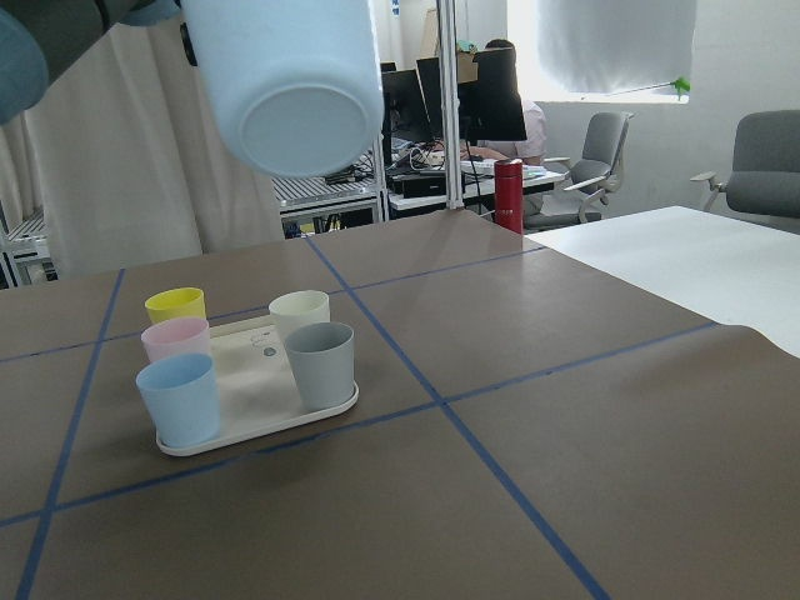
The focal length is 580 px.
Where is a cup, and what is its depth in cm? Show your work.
Position in the image: (170, 381)
Endpoints: (171, 356), (189, 445)
Span in the image = sqrt((189 - 171)^2 + (445 - 356)^2) = 91 px
Actual span: about 9.7 cm
Distance from the camera = focal length * actual span / span in the image = 580 * 9.7 / 91 = 61.8 cm
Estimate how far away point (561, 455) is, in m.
0.54
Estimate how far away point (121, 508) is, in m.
0.53
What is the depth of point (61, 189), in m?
1.66
